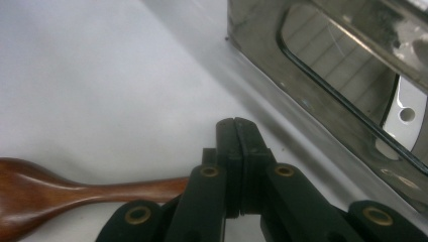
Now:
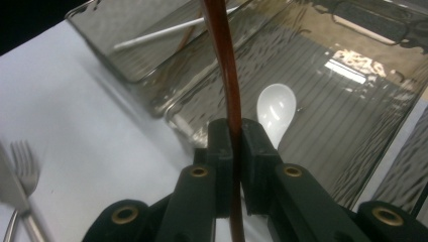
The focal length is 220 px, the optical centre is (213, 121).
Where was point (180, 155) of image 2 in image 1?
[221, 54]
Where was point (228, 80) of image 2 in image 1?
moved
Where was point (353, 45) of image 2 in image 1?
out of view
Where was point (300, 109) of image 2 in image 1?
out of view
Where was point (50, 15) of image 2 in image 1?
out of view
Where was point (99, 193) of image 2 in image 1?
[73, 111]
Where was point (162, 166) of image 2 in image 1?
[187, 72]
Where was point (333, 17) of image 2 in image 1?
out of view
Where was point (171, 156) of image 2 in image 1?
[204, 55]
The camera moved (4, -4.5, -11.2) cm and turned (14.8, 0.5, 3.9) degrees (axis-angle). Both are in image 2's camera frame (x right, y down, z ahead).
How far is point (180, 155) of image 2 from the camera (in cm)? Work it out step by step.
Match in image 1: (221, 54)
Lens distortion: small
Corrected for the turn = (221, 54) rotated by (-14.8, -0.5, -3.9) degrees = (216, 112)
Parallax in y = 112 - 155 = -43 px
Pixels from centre = 112 - 121 = -9 px
Depth = (focal length * move down - pixels from centre * move ahead) / parallax = (220 * (-4.5) - (-9) * (-11.2)) / (-43) = (-990 - 100.8) / (-43) = -1090.8 / (-43) = 25.4 cm
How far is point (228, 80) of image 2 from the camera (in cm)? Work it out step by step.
Match in image 1: it moved, so can't triangulate
Depth: about 8.0 cm
